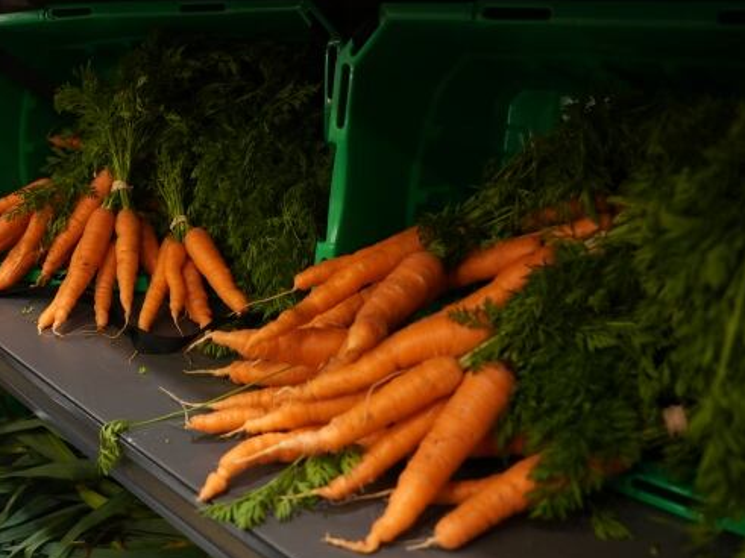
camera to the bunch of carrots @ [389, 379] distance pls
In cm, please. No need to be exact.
The bunch of carrots @ [389, 379] has a depth from the camera of 59 cm.
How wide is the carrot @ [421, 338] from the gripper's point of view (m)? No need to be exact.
To fit around the carrot @ [421, 338], the fingers should spread 0.03 m.
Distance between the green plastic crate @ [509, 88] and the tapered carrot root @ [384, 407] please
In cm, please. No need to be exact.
The green plastic crate @ [509, 88] and the tapered carrot root @ [384, 407] sit about 32 cm from each other.
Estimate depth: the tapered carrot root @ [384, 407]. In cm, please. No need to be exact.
In this image, the depth of the tapered carrot root @ [384, 407] is roughly 56 cm.
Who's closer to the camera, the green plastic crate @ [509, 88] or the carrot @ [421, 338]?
Of the green plastic crate @ [509, 88] and the carrot @ [421, 338], the shallower in depth is the carrot.
